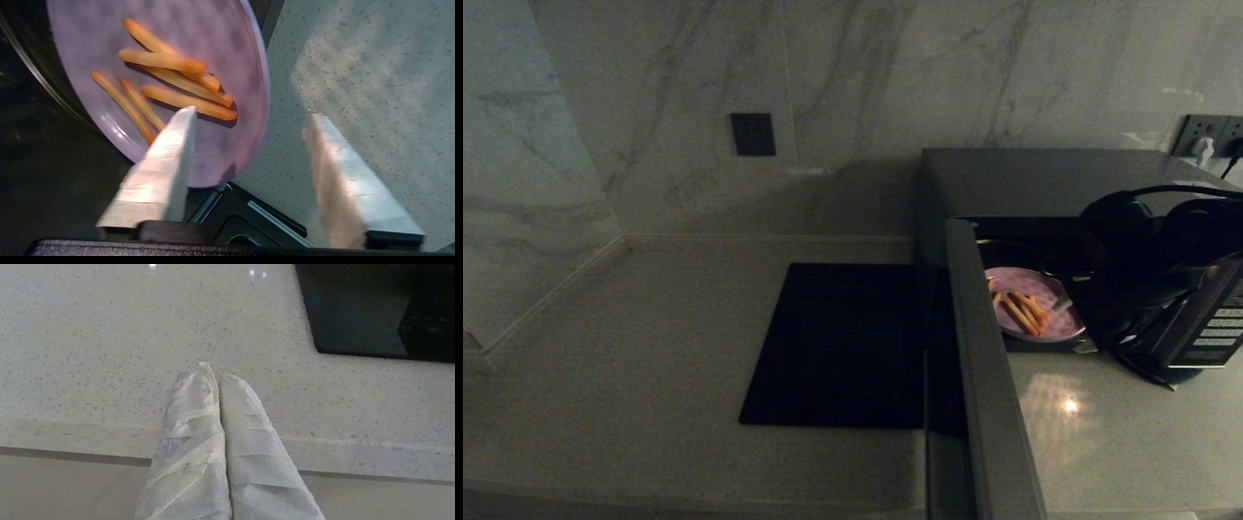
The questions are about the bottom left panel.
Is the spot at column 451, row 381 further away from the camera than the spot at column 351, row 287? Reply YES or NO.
NO.

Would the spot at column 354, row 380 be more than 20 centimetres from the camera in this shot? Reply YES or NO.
YES.

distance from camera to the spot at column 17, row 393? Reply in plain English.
35.1 centimetres, roughly.

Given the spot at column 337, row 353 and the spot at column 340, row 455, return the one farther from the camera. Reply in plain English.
The spot at column 337, row 353 is deeper.

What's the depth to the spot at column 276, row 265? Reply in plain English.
53.1 centimetres.

